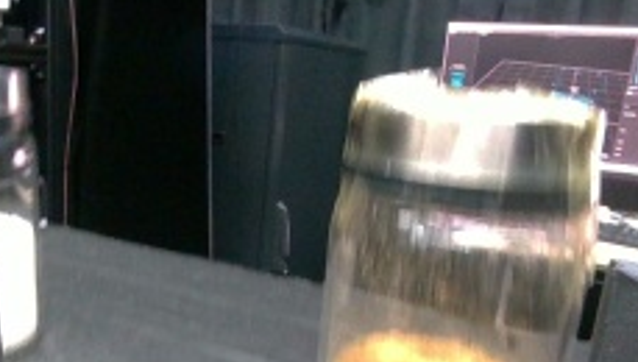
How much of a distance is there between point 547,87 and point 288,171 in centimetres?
80.5

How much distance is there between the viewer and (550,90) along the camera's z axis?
1.924m

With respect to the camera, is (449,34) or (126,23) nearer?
(126,23)

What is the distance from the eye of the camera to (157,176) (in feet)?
4.343

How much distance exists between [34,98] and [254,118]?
2.199ft

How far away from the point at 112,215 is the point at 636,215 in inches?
57.51

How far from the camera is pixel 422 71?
2.315 metres

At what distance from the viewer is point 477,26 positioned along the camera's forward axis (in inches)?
78.17

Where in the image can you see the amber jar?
(447, 316)

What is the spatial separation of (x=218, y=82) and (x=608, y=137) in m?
1.147

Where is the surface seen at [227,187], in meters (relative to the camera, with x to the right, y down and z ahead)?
(-0.290, 0.023, 1.879)

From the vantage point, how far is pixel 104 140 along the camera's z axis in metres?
1.373

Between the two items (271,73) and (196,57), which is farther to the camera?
(271,73)

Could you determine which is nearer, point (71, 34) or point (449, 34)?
point (71, 34)

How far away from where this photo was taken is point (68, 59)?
4.420ft

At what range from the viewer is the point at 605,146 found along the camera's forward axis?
1.883 meters

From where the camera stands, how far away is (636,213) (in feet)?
6.257

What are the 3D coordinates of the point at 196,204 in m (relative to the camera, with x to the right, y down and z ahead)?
(-0.272, 0.052, 1.316)
